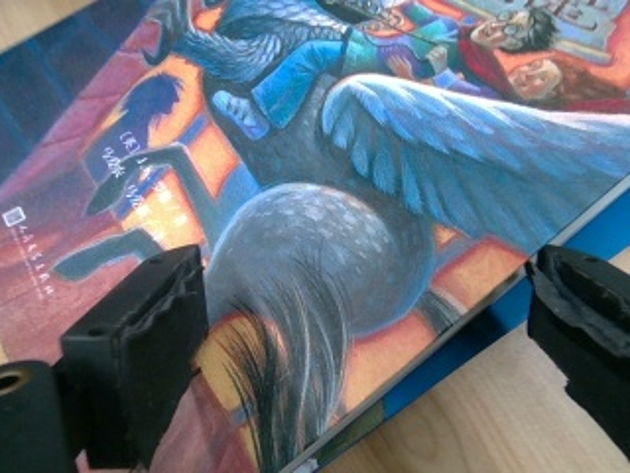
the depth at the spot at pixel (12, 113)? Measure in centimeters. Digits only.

13.9

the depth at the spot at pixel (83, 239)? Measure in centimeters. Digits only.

11.6

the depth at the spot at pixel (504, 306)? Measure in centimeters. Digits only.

10.7

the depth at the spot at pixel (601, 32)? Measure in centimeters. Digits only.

11.6

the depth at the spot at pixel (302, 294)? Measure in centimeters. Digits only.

10.1

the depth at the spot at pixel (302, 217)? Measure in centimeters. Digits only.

11.0

